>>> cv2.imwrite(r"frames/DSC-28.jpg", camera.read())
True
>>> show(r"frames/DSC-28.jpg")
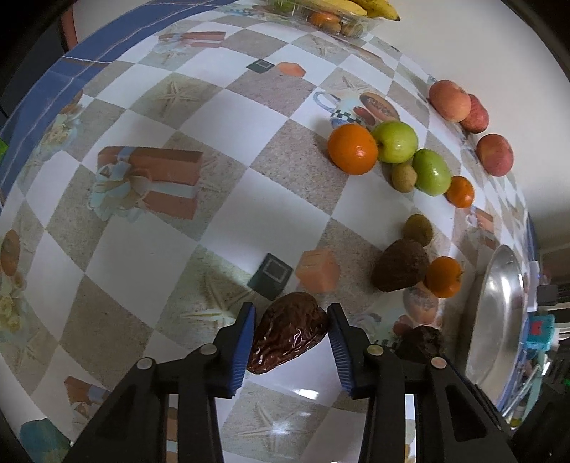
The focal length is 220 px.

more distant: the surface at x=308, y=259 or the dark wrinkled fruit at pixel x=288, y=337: The surface at x=308, y=259
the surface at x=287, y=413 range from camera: 12.1 centimeters
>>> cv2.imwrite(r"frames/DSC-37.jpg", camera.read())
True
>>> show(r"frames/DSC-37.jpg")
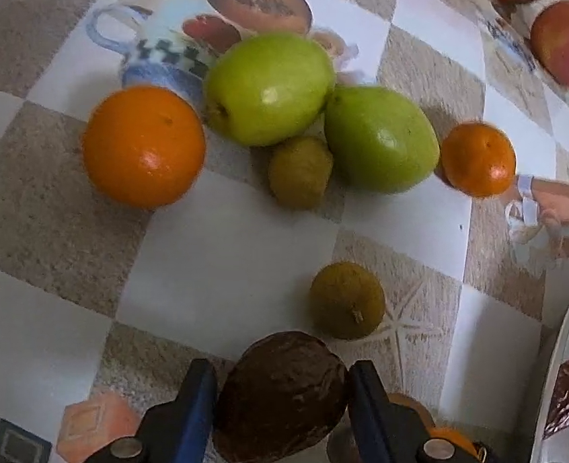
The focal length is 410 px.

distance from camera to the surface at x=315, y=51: 13.7 centimeters
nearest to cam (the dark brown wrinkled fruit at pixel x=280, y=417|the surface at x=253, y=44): The dark brown wrinkled fruit at pixel x=280, y=417
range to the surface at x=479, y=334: 17.3 centimeters
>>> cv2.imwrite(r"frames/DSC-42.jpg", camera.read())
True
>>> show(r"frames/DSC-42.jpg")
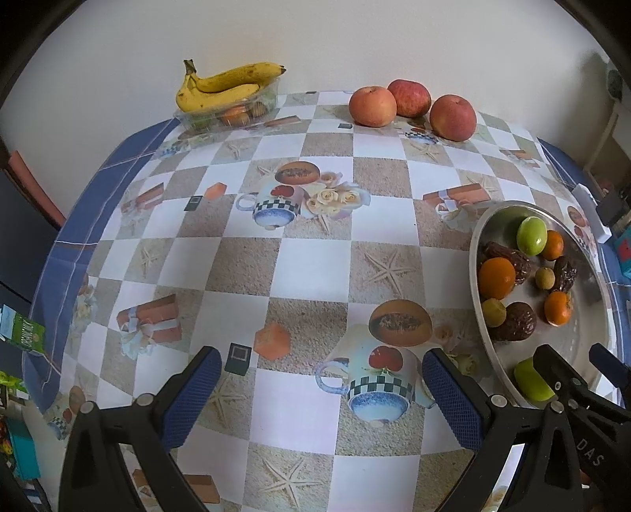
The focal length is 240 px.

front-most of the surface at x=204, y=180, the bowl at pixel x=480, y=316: The bowl at pixel x=480, y=316
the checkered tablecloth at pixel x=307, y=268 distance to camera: 21.5 centimeters
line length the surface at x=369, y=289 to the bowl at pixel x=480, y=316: 9.5 centimeters
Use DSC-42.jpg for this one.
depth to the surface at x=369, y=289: 20.2 centimeters
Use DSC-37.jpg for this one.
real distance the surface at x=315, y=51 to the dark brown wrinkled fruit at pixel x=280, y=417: 11.9 centimeters
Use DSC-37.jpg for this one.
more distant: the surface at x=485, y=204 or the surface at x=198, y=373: The surface at x=485, y=204
